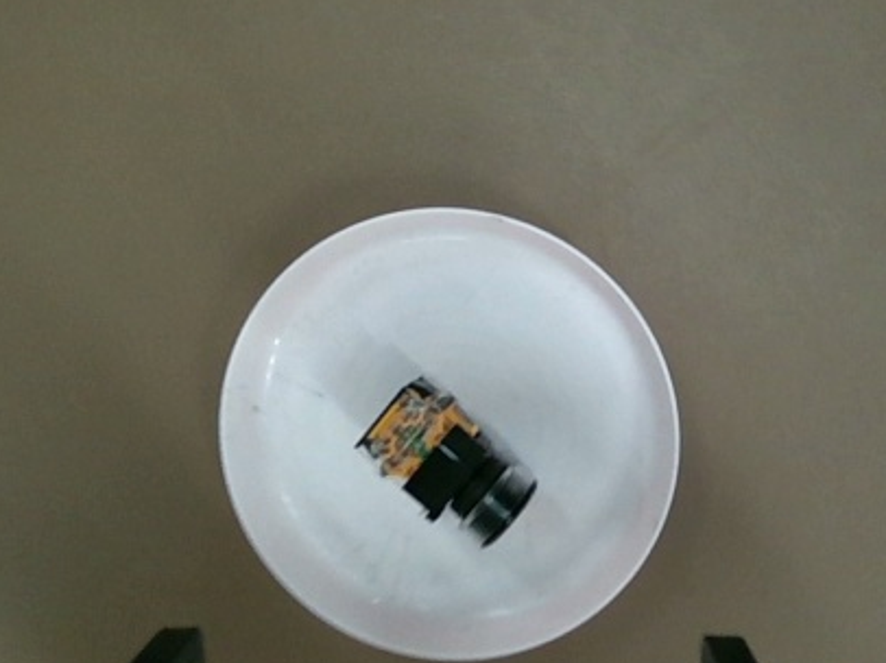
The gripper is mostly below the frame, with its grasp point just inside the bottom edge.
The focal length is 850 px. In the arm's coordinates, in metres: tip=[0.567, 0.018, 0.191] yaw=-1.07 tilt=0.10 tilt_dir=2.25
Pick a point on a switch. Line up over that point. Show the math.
Switch: pixel (448, 461)
Where the gripper would land: (528, 433)
Error right in the image: about -0.029 m
Error up in the image: about -0.005 m
Image right, in the arm's axes = (cos(yaw), sin(yaw)) = (cos(-1.07), sin(-1.07)) = (0.480, -0.877)
Image up, in the arm's axes = (-sin(yaw), cos(yaw)) = (0.877, 0.480)
Move = error right * image right + error up * image up = -0.029 * (0.480, -0.877) + (-0.005) * (0.877, 0.480) = (-0.018, 0.023) m
Goal = tip + move = (0.567, 0.018) + (-0.018, 0.023) = (0.549, 0.041) m
Distance to move = sqrt((-0.018)^2 + 0.023^2) = 0.029 m
Lined up before moving (within 0.02 m)? 0.029 >= 0.02, so no
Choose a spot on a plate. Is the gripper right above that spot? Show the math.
Plate: pixel (350, 539)
Where the gripper would land: (528, 433)
Error right in the image: about -0.077 m
Error up in the image: about -0.048 m
Image right, in the arm's axes = (cos(yaw), sin(yaw)) = (cos(-1.07), sin(-1.07)) = (0.480, -0.877)
Image up, in the arm's axes = (-sin(yaw), cos(yaw)) = (0.877, 0.480)
Move = error right * image right + error up * image up = -0.077 * (0.480, -0.877) + (-0.048) * (0.877, 0.480) = (-0.079, 0.044) m
Goal = tip + move = (0.567, 0.018) + (-0.079, 0.044) = (0.488, 0.062) m
Distance to move = sqrt((-0.079)^2 + 0.044^2) = 0.090 m
Lined up (within 0.02 m)? 0.090 >= 0.02, so no
